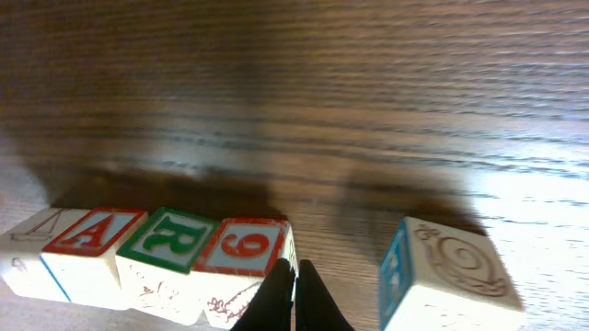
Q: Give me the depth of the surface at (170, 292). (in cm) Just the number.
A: 10.9
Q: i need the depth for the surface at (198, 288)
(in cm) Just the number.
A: 10.1
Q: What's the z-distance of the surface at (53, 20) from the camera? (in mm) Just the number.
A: 101
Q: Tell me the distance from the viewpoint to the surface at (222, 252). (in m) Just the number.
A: 0.105
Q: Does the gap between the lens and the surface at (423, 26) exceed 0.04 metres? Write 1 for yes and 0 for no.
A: 1
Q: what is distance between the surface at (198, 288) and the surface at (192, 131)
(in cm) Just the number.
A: 5.5
